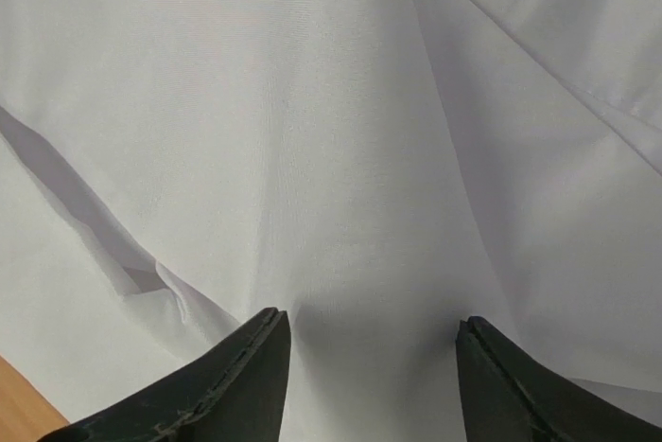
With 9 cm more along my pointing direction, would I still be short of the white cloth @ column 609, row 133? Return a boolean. False
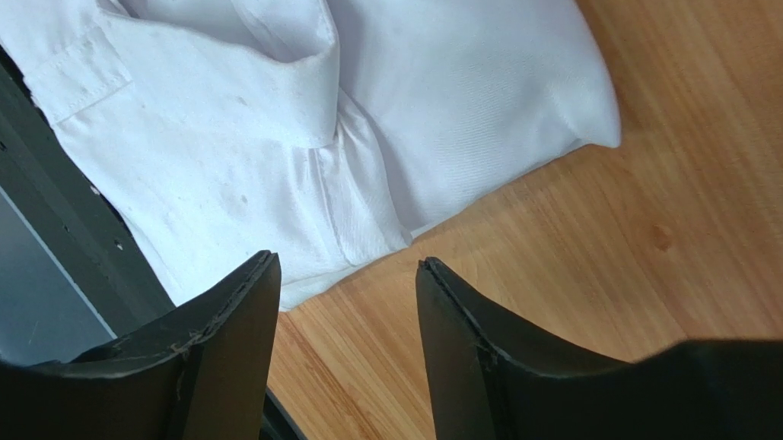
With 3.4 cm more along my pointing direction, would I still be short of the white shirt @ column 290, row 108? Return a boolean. True
